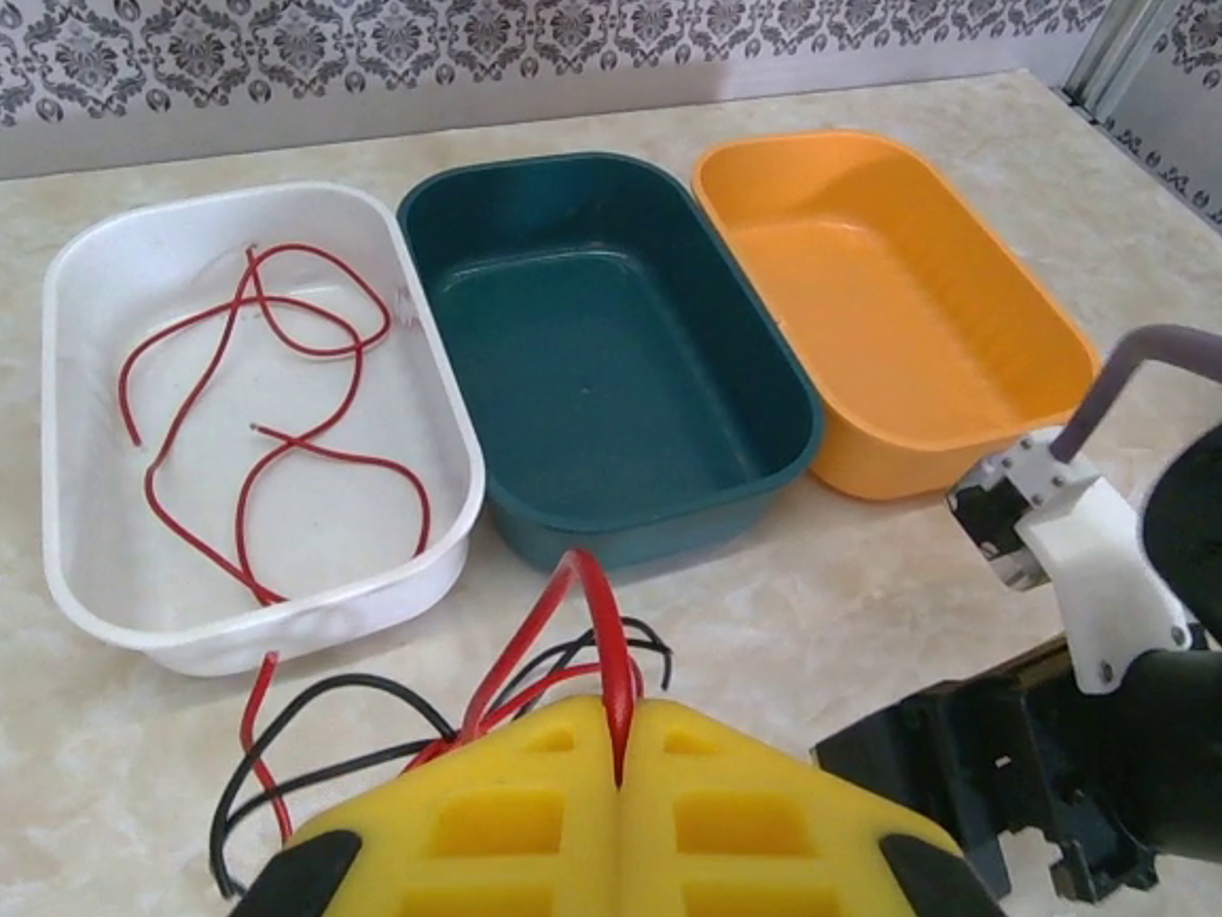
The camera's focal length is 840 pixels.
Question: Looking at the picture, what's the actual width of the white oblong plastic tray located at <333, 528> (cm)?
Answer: 16.2 cm

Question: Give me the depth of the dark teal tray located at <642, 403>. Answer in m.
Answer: 0.456 m

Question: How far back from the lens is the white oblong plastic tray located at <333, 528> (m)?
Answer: 0.387 m

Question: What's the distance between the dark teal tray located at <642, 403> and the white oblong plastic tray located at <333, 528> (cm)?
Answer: 17.3 cm

